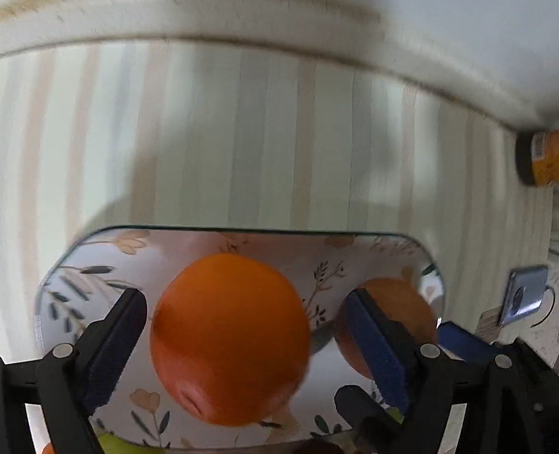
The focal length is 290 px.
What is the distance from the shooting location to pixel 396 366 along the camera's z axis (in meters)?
0.074

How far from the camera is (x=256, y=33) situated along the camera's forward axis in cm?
15.8

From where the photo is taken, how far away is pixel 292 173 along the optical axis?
0.601 feet

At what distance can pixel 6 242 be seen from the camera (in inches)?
5.18

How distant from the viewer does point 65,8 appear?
0.097m

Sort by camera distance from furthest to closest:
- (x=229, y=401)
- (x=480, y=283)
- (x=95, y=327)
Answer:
(x=480, y=283) → (x=229, y=401) → (x=95, y=327)

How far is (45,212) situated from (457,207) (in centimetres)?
33.0

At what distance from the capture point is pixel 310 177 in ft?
0.614

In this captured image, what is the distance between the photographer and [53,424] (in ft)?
0.121

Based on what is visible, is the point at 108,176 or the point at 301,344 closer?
the point at 301,344

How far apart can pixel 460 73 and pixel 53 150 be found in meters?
0.308

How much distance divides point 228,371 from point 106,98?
0.168 meters

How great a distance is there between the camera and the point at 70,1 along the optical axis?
3.68 inches

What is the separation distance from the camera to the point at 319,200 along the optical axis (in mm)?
190

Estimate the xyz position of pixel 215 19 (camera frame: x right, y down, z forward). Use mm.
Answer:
(-36, -128, 141)

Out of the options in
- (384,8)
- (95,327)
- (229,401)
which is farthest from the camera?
(384,8)

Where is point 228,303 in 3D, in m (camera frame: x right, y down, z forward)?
(-0.018, 0.029, 0.103)

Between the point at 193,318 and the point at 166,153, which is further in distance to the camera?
the point at 166,153

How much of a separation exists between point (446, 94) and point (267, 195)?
0.198 m

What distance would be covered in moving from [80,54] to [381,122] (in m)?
0.222

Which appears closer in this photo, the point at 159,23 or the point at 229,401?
the point at 229,401

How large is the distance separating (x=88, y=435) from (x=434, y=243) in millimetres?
259

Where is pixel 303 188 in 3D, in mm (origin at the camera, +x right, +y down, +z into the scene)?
(16, -25, 187)
